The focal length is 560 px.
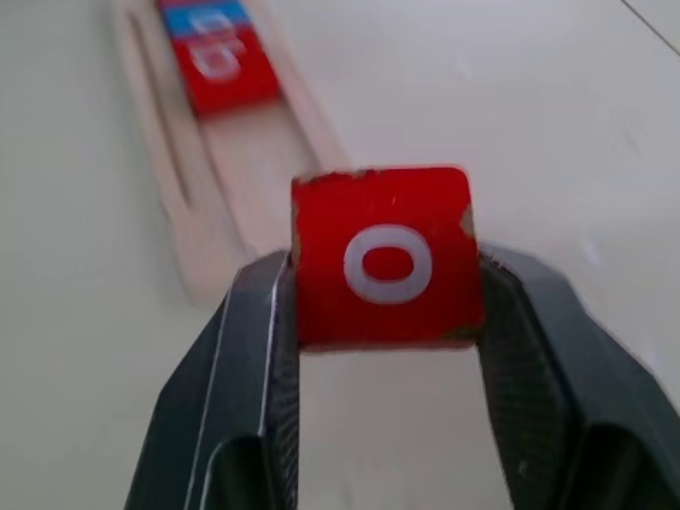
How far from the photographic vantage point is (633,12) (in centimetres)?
24.6

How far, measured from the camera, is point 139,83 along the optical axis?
0.20 metres

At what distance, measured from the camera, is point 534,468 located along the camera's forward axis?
0.224ft

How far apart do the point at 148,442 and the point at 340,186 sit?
0.173ft

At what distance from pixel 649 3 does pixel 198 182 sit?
0.22 metres

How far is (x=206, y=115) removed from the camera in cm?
19.1

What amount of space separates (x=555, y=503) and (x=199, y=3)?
0.21 metres

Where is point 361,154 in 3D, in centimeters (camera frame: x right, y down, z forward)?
(0.7, -3.4, 18.9)

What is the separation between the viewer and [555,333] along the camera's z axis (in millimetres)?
67

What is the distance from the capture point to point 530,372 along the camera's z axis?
6.8 centimetres

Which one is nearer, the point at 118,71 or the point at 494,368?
the point at 494,368

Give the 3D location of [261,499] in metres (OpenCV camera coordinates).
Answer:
(-0.009, 0.027, 0.063)

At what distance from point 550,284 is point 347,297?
0.100 feet

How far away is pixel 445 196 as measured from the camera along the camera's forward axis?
0.314 feet

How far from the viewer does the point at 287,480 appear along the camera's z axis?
0.07 m

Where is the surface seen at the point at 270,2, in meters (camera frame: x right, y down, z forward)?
(-0.030, -0.109, 0.236)

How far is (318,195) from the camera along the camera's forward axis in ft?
0.32

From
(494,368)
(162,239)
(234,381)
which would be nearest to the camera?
(234,381)

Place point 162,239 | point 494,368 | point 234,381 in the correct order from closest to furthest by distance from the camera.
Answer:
point 234,381
point 494,368
point 162,239

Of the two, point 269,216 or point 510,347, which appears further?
point 269,216

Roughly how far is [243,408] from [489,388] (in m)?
0.04

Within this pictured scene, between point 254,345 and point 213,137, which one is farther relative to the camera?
point 213,137

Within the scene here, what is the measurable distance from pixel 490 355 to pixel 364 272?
0.02m
